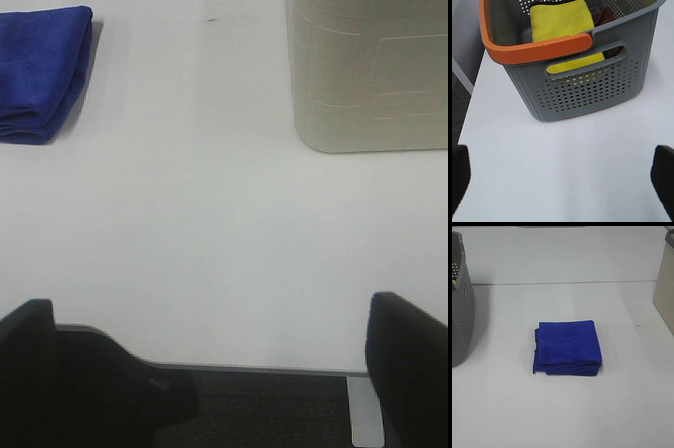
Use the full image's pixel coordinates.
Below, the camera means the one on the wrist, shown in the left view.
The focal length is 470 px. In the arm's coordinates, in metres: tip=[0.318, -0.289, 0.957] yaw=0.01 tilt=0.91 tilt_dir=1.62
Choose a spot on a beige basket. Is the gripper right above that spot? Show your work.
Beige basket: at (395, 84)
Where the gripper would land: (218, 425)
Gap right in the picture ≈ 0.119 m
Gap up in the picture ≈ 0.187 m
Picture right, in the arm's axes = (cos(yaw), sin(yaw)) = (cos(0.01), sin(0.01)) = (1.000, 0.010)
Picture up, in the arm's axes = (-sin(yaw), cos(yaw)) = (-0.010, 1.000)
Move = gap right * picture right + gap up * picture up = 0.119 * (1.000, 0.010) + 0.187 * (-0.010, 1.000) = (0.117, 0.188) m
New position = tip + move = (0.318, -0.289) + (0.117, 0.188) = (0.435, -0.101) m
Distance to move = sqrt(0.117^2 + 0.188^2) = 0.221 m
Lined up (within 0.02 m)? 0.221 >= 0.02, so no
